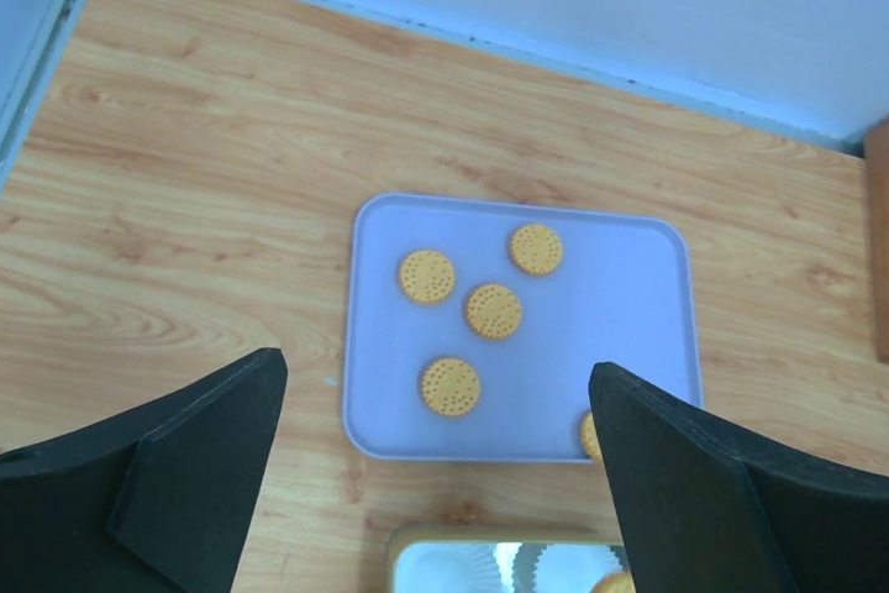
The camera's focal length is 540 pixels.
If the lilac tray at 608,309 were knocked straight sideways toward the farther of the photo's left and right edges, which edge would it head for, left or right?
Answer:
left
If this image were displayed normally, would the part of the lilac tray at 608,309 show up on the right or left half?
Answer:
right
